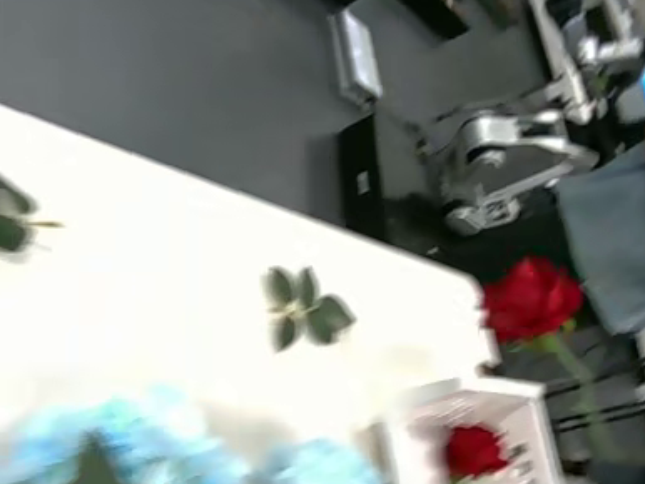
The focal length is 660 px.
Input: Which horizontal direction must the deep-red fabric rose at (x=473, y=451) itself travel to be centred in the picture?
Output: left
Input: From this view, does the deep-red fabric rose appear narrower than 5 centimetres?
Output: no
